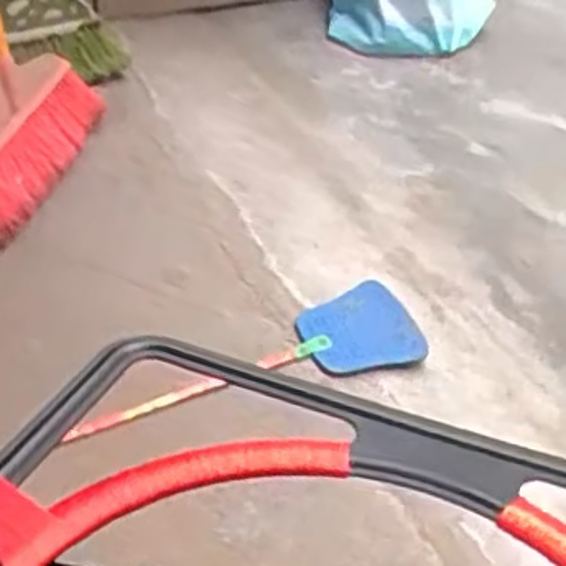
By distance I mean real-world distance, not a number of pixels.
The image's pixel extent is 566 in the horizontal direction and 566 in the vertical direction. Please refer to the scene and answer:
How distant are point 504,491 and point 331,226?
0.997m

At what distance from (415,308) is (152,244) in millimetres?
362

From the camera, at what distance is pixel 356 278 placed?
1281 millimetres

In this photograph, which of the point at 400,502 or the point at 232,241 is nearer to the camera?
the point at 400,502

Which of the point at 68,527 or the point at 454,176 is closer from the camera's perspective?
the point at 68,527

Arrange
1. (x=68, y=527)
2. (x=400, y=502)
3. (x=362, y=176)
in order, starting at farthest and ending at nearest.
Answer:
1. (x=362, y=176)
2. (x=400, y=502)
3. (x=68, y=527)

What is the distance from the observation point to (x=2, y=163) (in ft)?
3.888

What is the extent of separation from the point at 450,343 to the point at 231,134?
57.6 cm

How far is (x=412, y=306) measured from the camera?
122.0 cm

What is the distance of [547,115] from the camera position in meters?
1.637

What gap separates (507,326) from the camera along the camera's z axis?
3.959 feet

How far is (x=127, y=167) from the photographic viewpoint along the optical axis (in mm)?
1367

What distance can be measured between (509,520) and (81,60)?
127.4cm

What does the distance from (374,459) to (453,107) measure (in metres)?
1.293

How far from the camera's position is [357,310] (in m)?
1.128

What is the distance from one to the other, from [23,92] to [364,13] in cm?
79.5

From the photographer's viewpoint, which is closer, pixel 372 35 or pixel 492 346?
pixel 492 346

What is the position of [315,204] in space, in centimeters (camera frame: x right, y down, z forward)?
(5.0, -12.1, 141.8)

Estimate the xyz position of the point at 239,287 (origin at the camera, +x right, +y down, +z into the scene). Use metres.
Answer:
(-0.057, 0.005, 1.198)

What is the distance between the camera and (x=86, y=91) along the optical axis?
1.403 m

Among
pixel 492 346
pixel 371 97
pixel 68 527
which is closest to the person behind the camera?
pixel 68 527

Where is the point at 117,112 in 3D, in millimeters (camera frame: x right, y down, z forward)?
(-255, -263, 1418)

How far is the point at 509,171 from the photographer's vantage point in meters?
1.516
